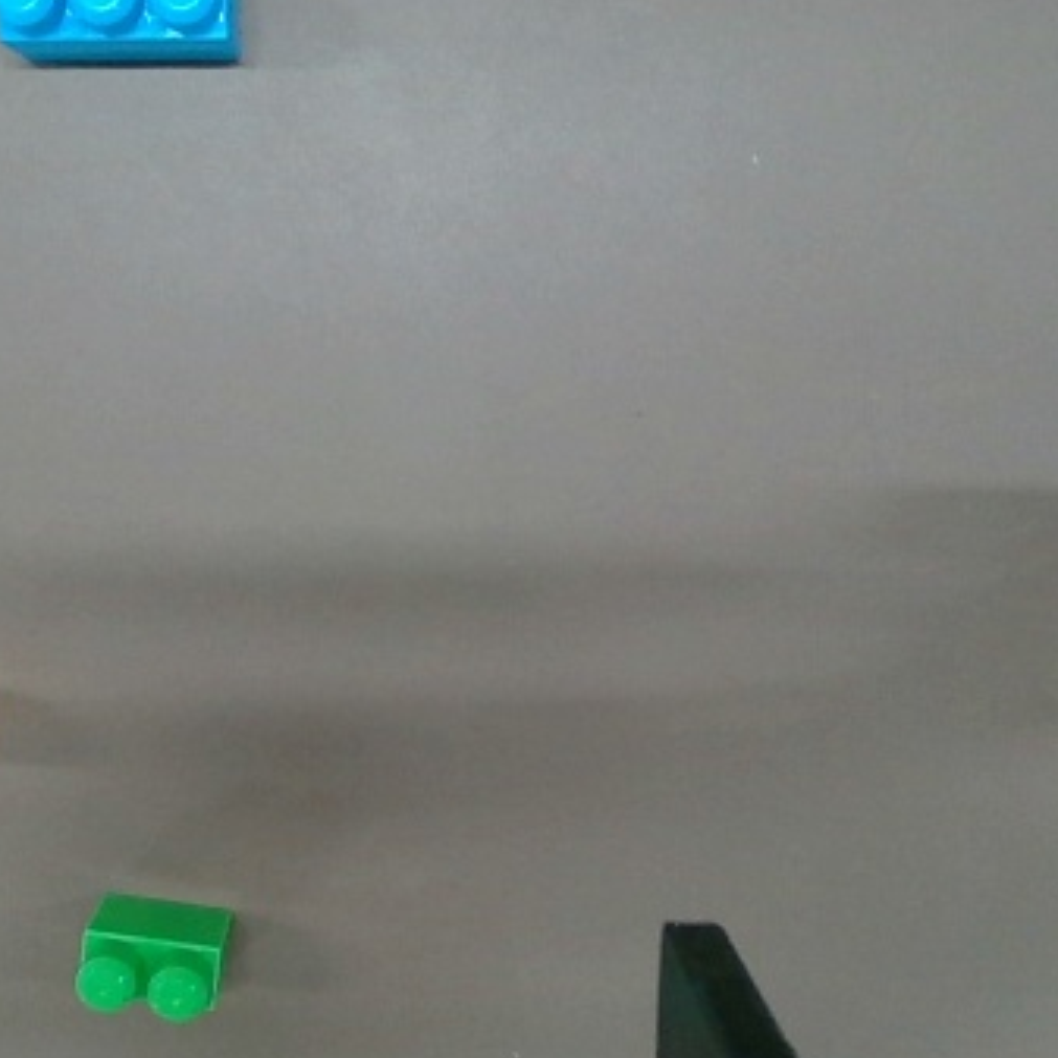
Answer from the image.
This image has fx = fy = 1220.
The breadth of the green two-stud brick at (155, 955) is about 6.5 cm.
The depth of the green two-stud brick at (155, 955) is 54.4 cm.
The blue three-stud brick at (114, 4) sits 48.0 cm from the camera.
